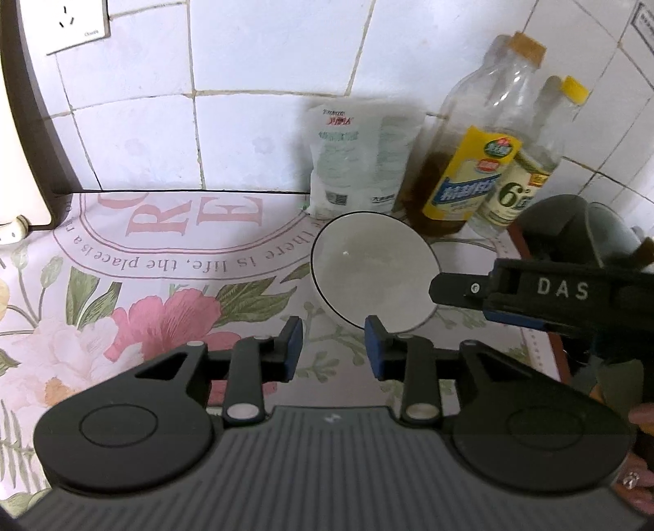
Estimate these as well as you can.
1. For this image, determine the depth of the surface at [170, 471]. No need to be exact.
37 mm
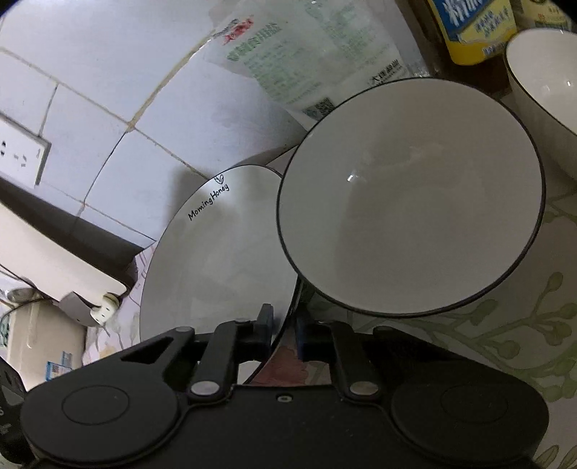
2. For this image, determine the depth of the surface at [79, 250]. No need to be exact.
314 mm
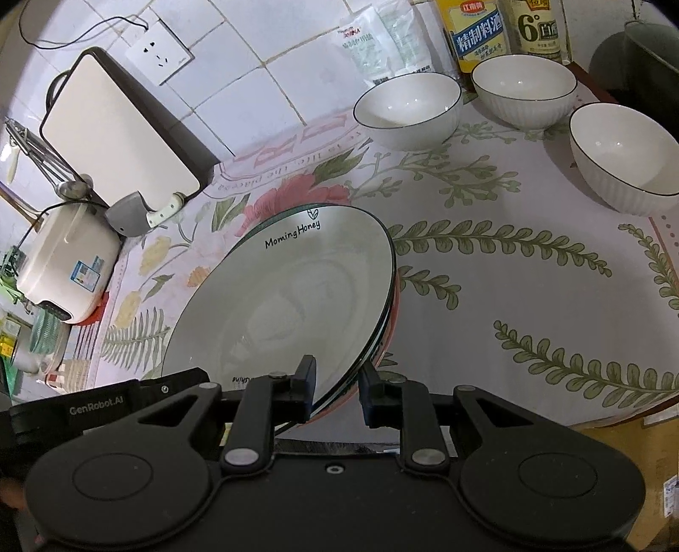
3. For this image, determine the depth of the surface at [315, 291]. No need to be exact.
217 mm
